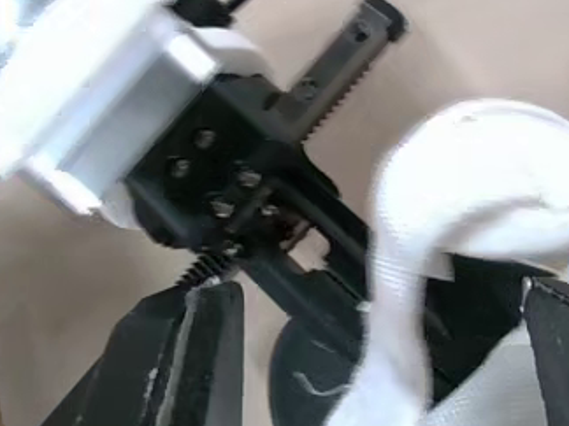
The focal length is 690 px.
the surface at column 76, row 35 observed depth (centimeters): 13.4
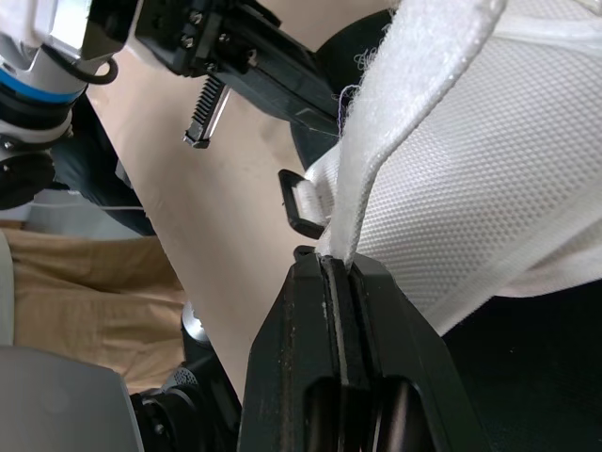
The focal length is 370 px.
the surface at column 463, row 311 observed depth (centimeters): 10.4
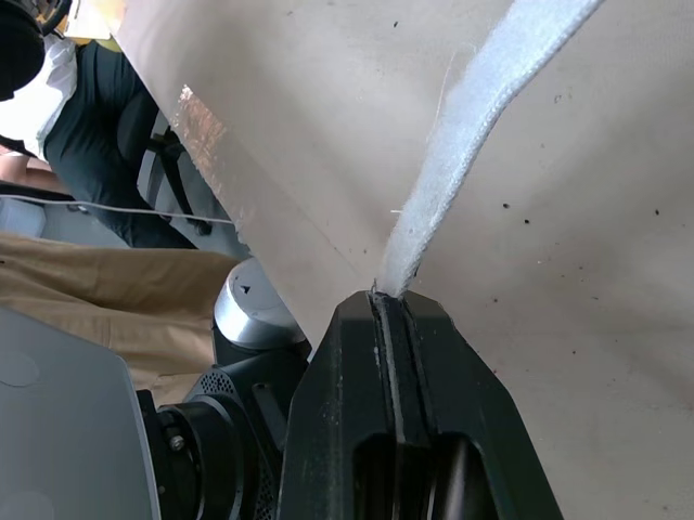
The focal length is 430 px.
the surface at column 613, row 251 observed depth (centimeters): 9.0
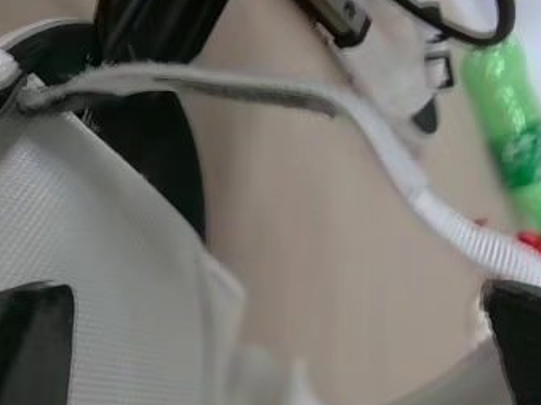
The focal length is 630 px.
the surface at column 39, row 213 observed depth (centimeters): 14.7
